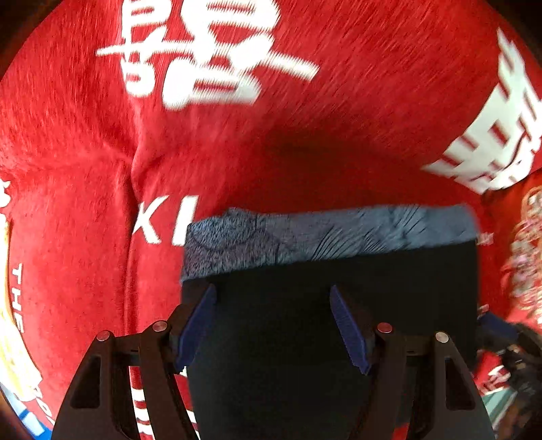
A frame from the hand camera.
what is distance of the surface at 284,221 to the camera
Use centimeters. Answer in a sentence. The surface at 284,221 is at a depth of 12.7 cm.
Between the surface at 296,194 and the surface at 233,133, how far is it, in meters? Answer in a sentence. From the surface at 233,133 to the surface at 296,194 it is 0.079 m.
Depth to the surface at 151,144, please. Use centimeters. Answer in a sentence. Along the camera's viewing axis, the surface at 151,144 is 15.2 cm out.
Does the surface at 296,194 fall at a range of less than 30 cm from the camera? Yes.
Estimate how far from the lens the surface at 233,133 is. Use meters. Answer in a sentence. Relative to the camera, the surface at 233,133 sits at a depth of 0.164 m.
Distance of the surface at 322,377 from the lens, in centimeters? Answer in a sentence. The z-distance from the camera to the surface at 322,377 is 9.9 cm.
